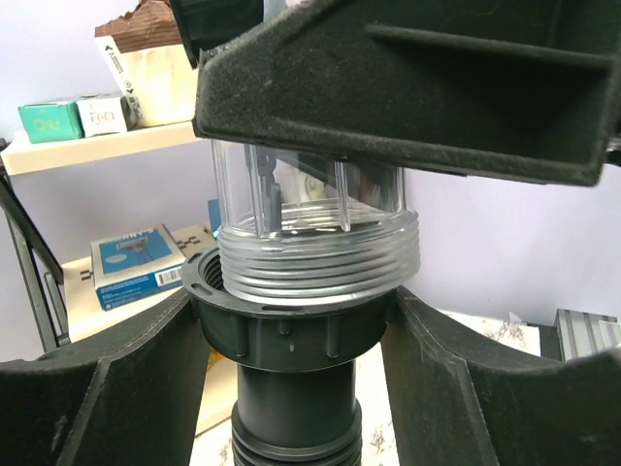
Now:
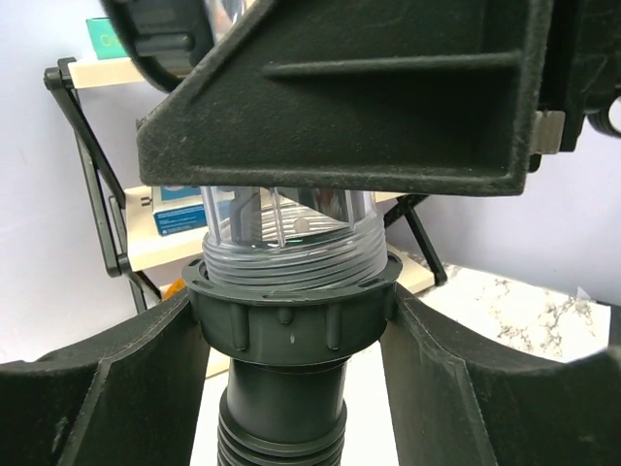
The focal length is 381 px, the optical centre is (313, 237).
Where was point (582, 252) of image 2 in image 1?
[508, 280]
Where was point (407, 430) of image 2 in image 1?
on the gripper
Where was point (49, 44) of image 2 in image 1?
out of view
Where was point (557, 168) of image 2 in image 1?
[475, 208]
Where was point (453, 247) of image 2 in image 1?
hidden
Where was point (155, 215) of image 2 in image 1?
[97, 290]
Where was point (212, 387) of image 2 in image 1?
hidden
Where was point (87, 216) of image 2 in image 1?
[20, 297]
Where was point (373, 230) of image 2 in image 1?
moved
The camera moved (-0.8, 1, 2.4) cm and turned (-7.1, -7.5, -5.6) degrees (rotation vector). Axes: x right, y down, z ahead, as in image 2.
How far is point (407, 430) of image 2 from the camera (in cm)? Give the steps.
Match in image 1: it moves with the camera, so can't triangulate
Depth ≈ 10.3 cm
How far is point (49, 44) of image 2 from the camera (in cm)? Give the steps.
Match in image 1: out of view, so can't triangulate
Depth ≈ 50.7 cm
